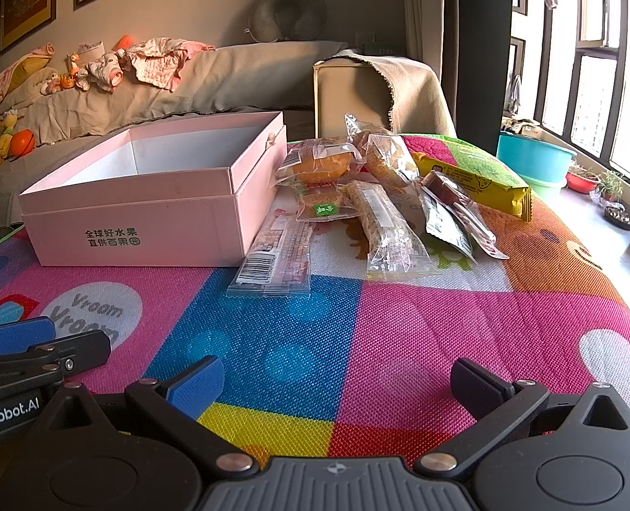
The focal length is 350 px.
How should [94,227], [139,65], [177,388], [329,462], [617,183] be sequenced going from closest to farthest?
[329,462]
[177,388]
[94,227]
[139,65]
[617,183]

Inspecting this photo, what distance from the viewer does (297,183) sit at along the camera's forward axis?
0.29 meters

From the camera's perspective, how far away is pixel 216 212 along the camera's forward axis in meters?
0.20

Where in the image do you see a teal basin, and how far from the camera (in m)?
(536, 152), 1.061 m

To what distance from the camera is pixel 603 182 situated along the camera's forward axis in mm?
1701

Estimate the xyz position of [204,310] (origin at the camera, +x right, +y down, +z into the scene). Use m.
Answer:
(-0.063, 0.031, 0.188)

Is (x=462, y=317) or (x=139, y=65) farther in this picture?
(x=139, y=65)

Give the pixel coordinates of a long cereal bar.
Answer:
(388,232)

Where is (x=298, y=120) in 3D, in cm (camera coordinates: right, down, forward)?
(-5.1, -40.2, 98.3)

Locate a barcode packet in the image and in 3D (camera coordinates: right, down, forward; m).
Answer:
(281,255), at (-0.021, 0.000, 0.215)

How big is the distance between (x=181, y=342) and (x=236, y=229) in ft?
0.24

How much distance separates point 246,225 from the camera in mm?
217

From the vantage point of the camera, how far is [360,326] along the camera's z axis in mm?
175

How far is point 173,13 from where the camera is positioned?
1.25 meters

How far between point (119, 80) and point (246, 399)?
1.59 meters

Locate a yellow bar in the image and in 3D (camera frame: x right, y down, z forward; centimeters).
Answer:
[476,183], at (14.2, -6.6, 28.1)

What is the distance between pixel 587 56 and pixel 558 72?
51.2 centimetres

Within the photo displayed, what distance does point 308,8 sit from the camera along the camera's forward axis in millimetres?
1134

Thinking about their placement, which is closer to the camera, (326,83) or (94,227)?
(94,227)

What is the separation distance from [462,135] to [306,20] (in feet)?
2.47

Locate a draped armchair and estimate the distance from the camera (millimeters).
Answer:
[378,90], 630 millimeters

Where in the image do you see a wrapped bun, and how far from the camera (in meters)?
[323,163], 0.279 meters

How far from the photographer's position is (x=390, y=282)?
205 millimetres
